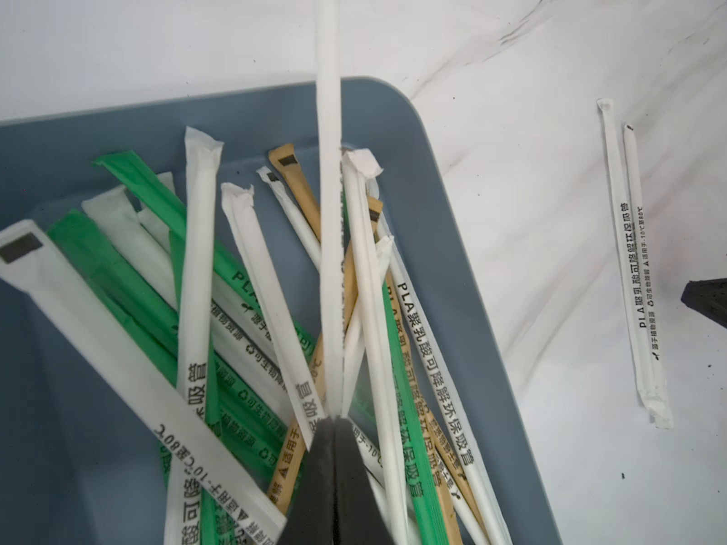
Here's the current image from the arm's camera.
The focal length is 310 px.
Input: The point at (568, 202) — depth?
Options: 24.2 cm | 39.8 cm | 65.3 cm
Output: 24.2 cm
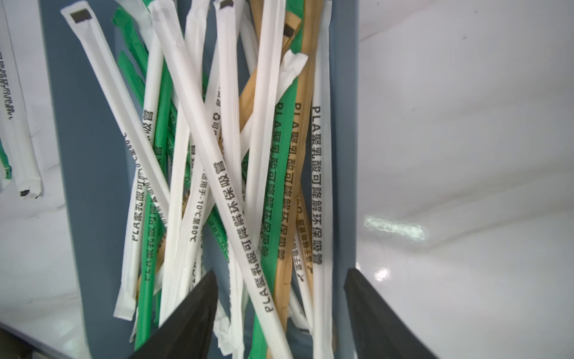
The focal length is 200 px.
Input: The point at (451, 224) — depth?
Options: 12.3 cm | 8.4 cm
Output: 12.3 cm
